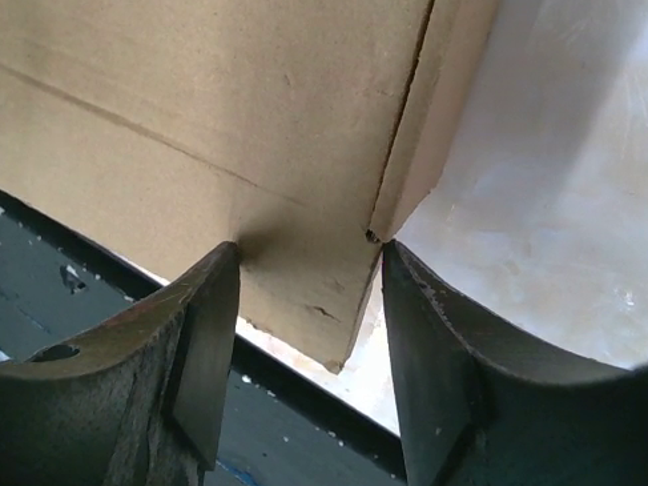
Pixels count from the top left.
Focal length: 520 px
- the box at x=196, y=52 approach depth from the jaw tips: 3 cm
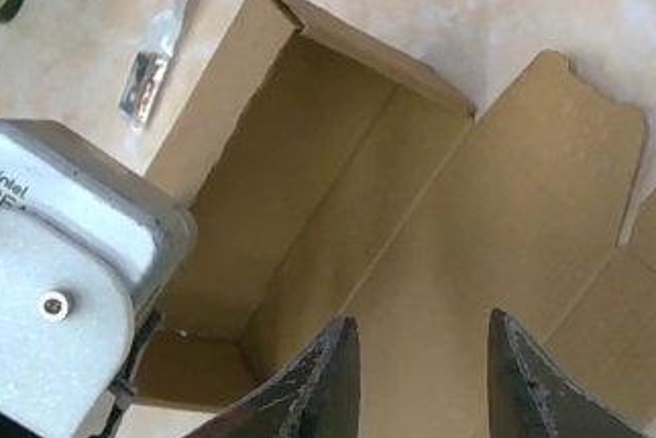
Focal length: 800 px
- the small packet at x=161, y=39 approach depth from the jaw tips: 34 cm
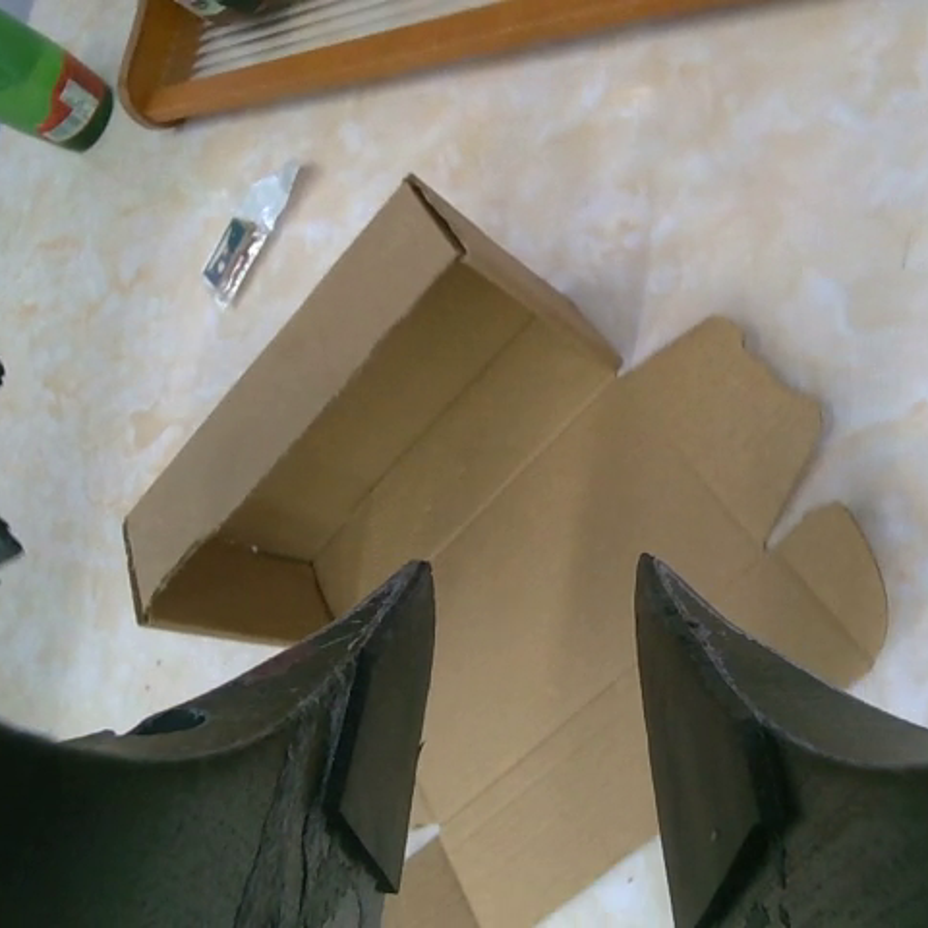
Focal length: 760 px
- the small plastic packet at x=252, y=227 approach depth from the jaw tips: 31 cm
